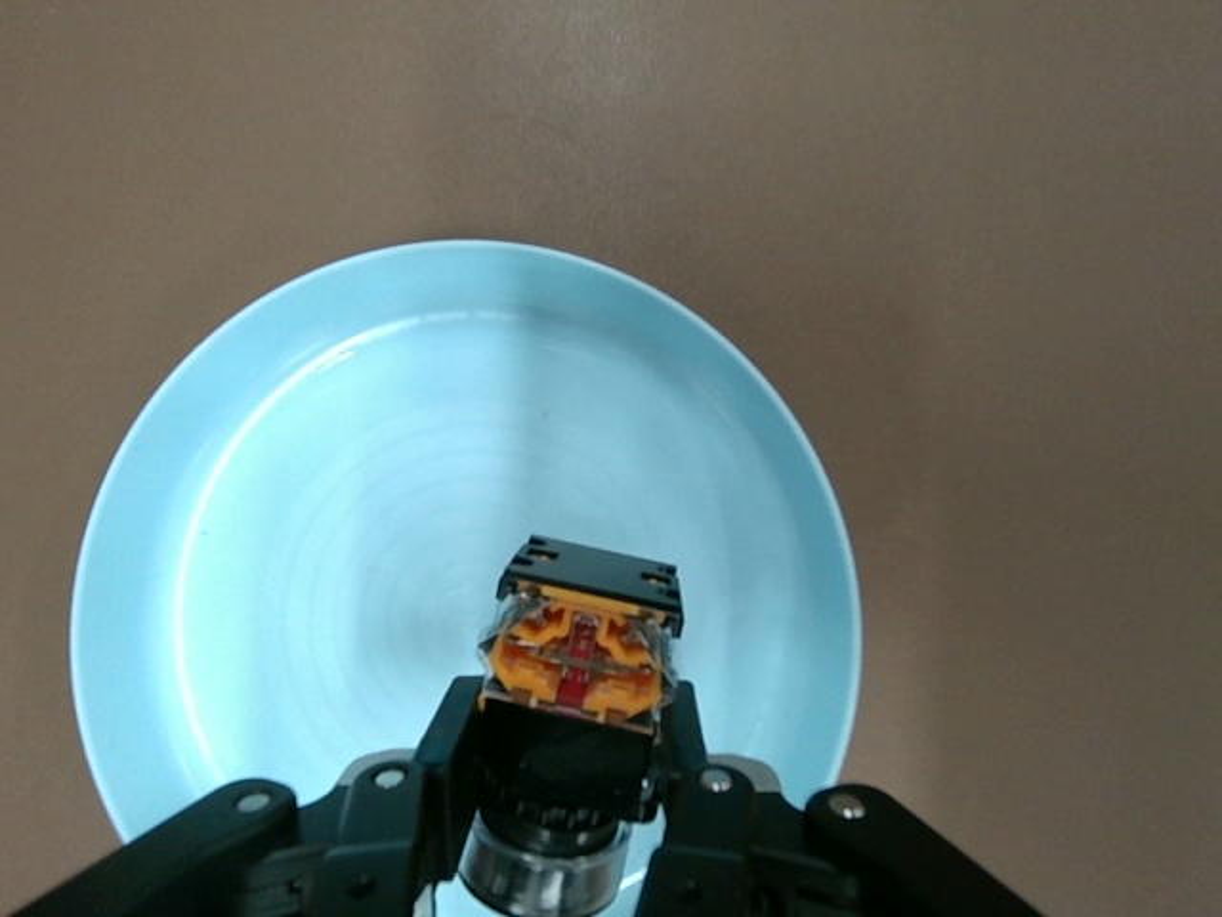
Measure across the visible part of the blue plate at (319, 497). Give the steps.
Real size: about 18.2 cm
Opposite edges: (83, 551), (838, 508)
Size in the image = sqrt((838 - 83)^2 + (551 - 508)^2) = 756 px
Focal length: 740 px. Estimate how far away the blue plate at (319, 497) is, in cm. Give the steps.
Distance from the camera = focal length * real size / size in the image = 740 * 18.2 / 756 = 17.8 cm
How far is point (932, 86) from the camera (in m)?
0.201
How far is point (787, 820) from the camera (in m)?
0.114
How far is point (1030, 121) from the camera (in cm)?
20.0
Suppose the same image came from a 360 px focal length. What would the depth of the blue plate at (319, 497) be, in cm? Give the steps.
Distance from the camera = focal length * real size / size in the image = 360 * 18.2 / 756 = 8.7 cm
